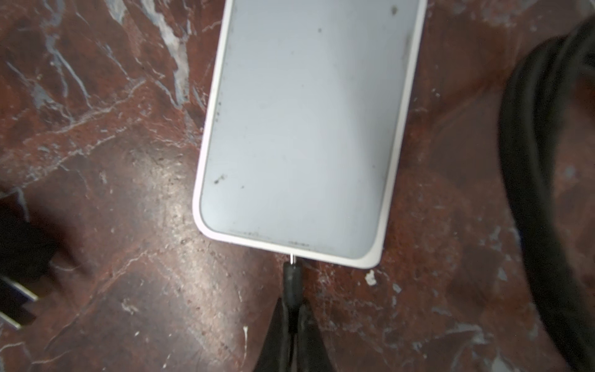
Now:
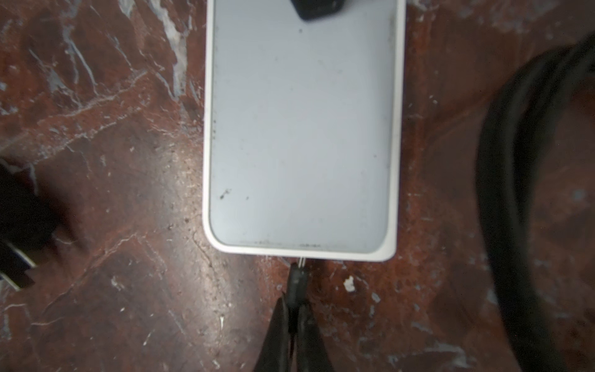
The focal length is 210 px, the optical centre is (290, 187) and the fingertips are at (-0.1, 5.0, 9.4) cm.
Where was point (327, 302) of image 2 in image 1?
[351, 298]
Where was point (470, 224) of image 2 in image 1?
[477, 208]
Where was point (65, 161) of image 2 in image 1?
[59, 182]
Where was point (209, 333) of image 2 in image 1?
[233, 345]
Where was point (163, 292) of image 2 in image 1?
[181, 309]
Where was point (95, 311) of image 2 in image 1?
[106, 339]
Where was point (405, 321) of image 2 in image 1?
[425, 308]
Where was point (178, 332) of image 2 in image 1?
[200, 349]
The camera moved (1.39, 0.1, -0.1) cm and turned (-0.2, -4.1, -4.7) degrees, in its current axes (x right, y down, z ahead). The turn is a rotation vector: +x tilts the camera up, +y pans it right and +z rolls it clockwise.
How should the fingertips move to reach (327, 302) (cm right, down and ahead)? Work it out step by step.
In image 1: (351, 298)
Lens distortion: small
Corrected for the turn = (351, 298) rotated by (0.2, 4.1, 4.7) degrees = (358, 305)
Shift in x = 358 - 327 = 31 px
Pixels from centre = 358 - 290 = 68 px
Depth = (focal length × move right - pixels from centre × move ahead) / shift = (210 × 1.39 - 68 × (-0.1)) / 31 = (291.9 - (-6.8)) / 31 = 298.7 / 31 = 9.6 cm
Right of the camera ≈ 1.7 cm
Down from the camera ≈ 4.9 cm
From the fingertips = (right, down, depth) - fingertips = (1.7, 4.9, 9.6) - (-0.1, 5.0, 9.4) = (1.8, -0.1, 0.2) cm
If I closed now, would that point be between the fingertips? yes
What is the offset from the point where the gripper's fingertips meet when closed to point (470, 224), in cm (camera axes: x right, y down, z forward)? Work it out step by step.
In image 1: (477, 208)
Lens distortion: small
Corrected for the turn = (477, 208) rotated by (0.2, 4.1, 4.7) degrees = (503, 226)
Shift in x = 503 - 470 = 33 px
Pixels from centre = 503 - 290 = 213 px
Depth = (focal length × move right - pixels from centre × move ahead) / shift = (210 × 1.39 - 213 × (-0.1)) / 33 = (291.9 - (-21.3)) / 33 = 313.2 / 33 = 9.5 cm
Right of the camera = (x - centre x) × depth / focal length = (470 - 290) × 9.5 / 210 = 8.1 cm
Down from the camera = (y - centre y) × depth / focal length = (224 - 187) × 9.5 / 210 = 1.7 cm
From the fingertips = (right, down, depth) - fingertips = (8.1, 1.7, 9.5) - (-0.1, 5.0, 9.4) = (8.2, -3.3, 0.1) cm
If I closed now, would that point be between the fingertips? no
